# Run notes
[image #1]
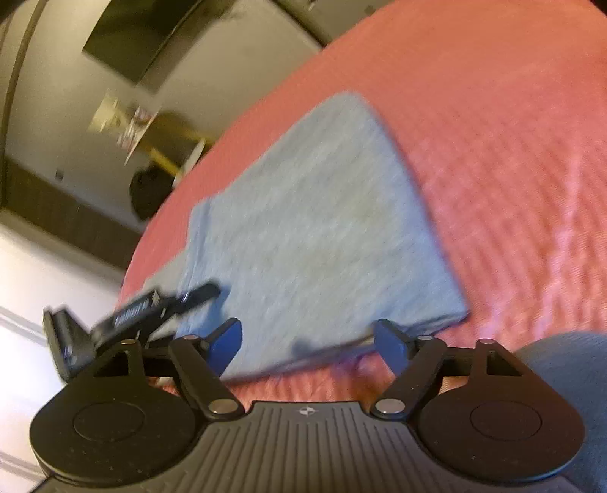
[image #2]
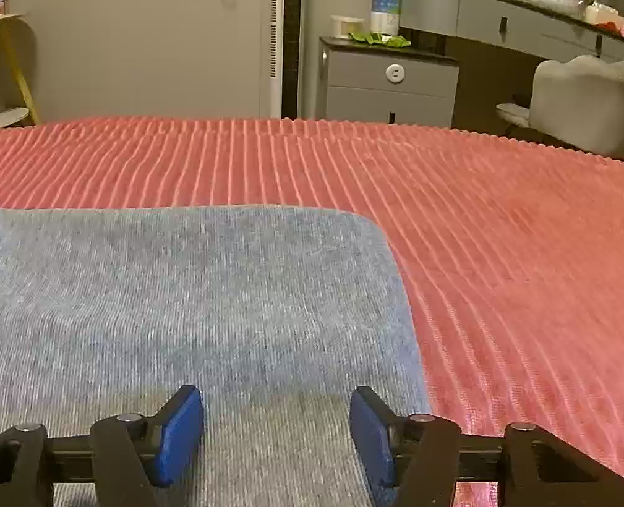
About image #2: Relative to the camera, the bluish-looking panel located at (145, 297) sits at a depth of 190 mm.
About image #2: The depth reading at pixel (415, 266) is 259 mm.
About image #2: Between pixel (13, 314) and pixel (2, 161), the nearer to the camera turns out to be pixel (13, 314).
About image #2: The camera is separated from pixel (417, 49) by 1346 mm.
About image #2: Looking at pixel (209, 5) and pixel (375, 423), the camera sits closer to pixel (375, 423).
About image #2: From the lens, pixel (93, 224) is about 227 mm away.
